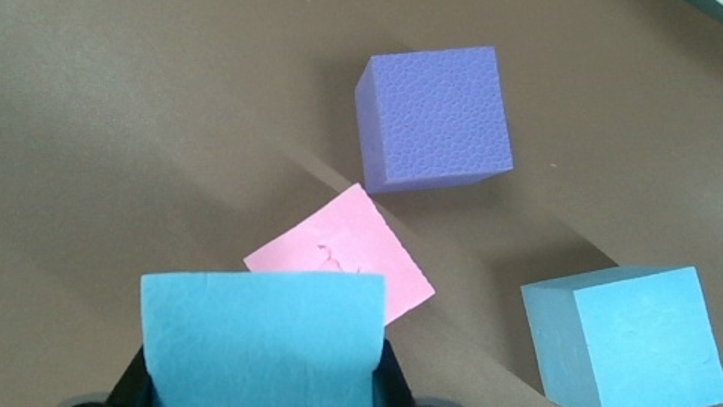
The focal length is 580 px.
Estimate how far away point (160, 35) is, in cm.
33.0
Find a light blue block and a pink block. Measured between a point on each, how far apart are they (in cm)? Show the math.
Light blue block: pixel (622, 334), depth ≈ 25.7 cm
Pink block: pixel (345, 237), depth ≈ 25.7 cm
Offset across the image ≈ 13.2 cm
Depth offset = 25.7 - 25.7 = 0.0 cm
Straight-line distance = sqrt(offset across the image^2 + depth offset^2) = sqrt(13.2^2 + 0.0^2) = 13.2 cm
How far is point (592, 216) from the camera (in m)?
0.324
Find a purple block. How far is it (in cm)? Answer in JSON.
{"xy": [430, 111], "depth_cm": 26.8}
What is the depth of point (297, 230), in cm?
25.7
